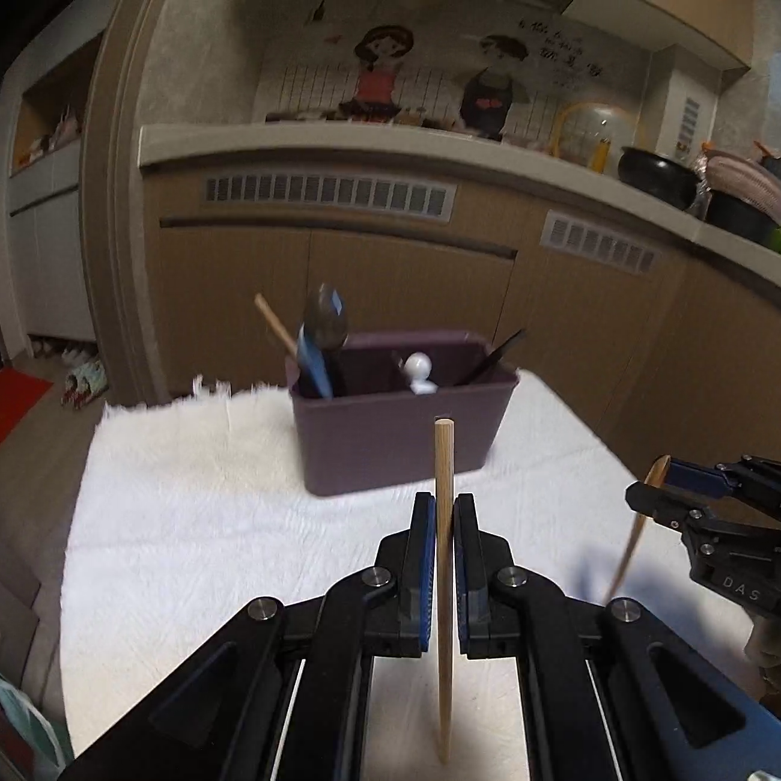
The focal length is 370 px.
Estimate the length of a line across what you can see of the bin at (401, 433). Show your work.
Real span: about 13.6 cm
Edges: (394, 332), (419, 480)
Apparent span = sqrt((419 - 394)^2 + (480 - 332)^2) = 150 px
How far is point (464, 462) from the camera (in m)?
0.348
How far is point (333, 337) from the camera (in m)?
0.262
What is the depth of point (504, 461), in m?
0.383
